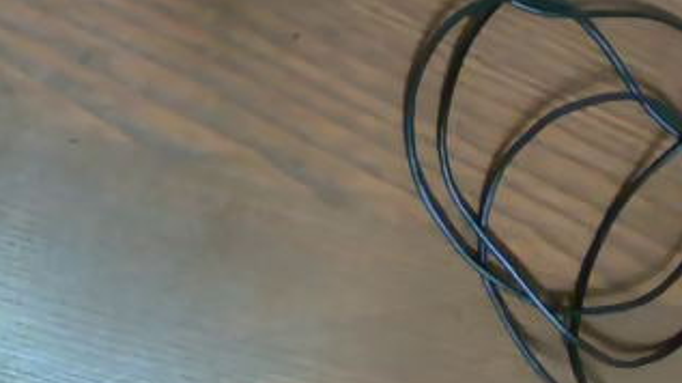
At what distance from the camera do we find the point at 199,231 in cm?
32.1

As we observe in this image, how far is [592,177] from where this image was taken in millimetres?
386

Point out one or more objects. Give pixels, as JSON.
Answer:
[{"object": "cables", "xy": [605, 168]}]

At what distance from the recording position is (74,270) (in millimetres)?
305

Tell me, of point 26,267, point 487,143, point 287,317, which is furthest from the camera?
point 487,143

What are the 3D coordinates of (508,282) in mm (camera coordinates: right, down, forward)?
(88, 49, 374)

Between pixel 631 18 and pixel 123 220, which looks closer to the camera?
pixel 123 220

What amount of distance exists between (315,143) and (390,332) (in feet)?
0.341

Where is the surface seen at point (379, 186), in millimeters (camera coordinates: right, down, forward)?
(19, -2, 347)

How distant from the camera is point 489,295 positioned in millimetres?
371

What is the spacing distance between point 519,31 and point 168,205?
7.75 inches

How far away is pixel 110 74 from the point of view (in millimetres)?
303

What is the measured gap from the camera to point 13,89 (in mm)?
291

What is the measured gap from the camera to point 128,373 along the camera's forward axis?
1.036 ft

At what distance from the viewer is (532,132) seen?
363 millimetres

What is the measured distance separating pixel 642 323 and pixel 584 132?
0.118 m

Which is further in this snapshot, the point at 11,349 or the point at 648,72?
the point at 648,72

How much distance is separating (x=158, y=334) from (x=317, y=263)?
8.2cm
